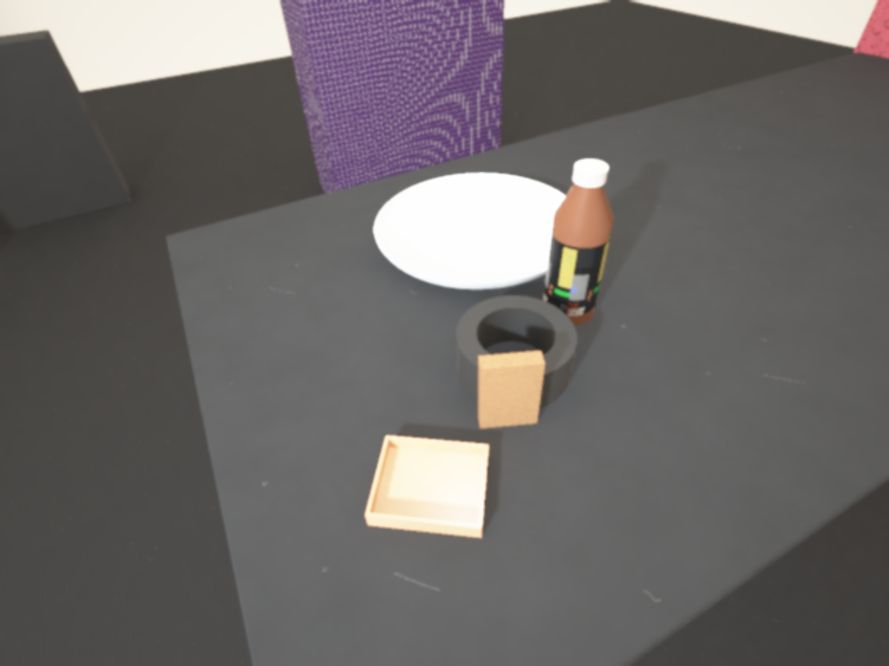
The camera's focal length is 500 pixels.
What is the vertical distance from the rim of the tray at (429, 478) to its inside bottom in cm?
1.3
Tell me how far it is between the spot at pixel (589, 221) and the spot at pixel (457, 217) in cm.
29.2
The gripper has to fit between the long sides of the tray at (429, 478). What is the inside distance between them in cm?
6.9
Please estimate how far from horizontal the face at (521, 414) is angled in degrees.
90
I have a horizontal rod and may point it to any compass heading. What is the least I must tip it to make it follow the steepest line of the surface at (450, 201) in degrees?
27
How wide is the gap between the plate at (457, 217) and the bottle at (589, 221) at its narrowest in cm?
0.6
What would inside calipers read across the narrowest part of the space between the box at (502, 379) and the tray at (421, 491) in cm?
2.7
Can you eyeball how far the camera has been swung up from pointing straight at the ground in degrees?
47
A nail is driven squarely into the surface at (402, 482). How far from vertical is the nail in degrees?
0
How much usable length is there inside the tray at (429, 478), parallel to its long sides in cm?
8.5
